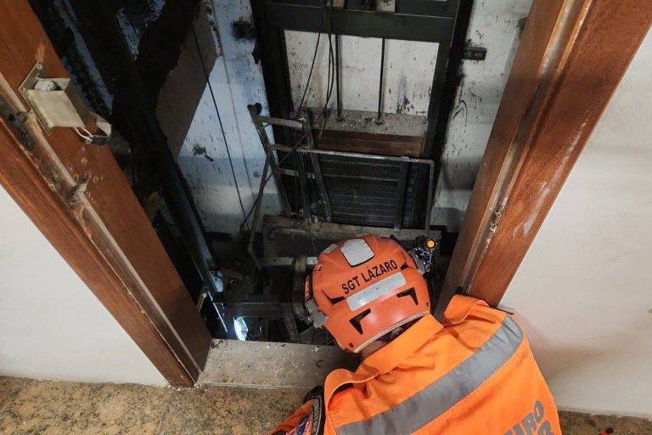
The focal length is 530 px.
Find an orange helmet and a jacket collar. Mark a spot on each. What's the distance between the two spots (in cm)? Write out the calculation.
Orange helmet: at (365, 290), depth ≈ 106.4 cm
Jacket collar: at (401, 347), depth ≈ 96.6 cm
Difference across the image ≈ 10.6 cm
Depth difference = 106.4 - 96.6 = 9.8 cm
Straight-line distance = sqrt(difference across the image^2 + depth difference^2) = sqrt(10.6^2 + 9.8^2) = 14.4 cm
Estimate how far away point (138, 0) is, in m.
1.26
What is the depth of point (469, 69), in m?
1.32
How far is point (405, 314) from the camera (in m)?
1.04
